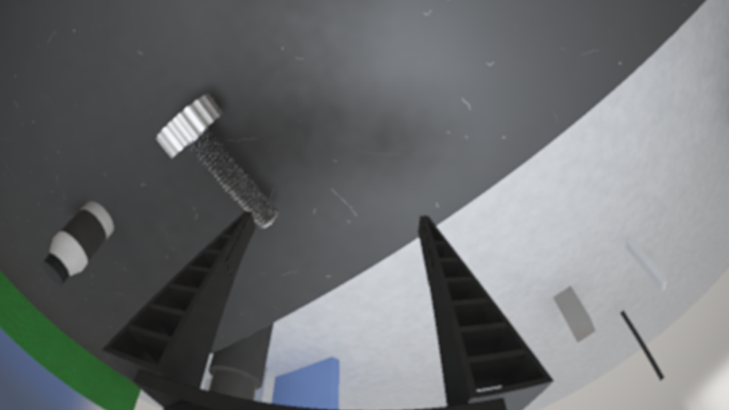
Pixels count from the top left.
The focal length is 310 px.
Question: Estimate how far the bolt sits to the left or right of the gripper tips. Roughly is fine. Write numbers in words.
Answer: Nine centimetres to the left.

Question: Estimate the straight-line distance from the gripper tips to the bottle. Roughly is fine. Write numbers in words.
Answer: Twenty-seven centimetres.

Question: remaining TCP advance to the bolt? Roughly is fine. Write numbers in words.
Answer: Four centimetres.

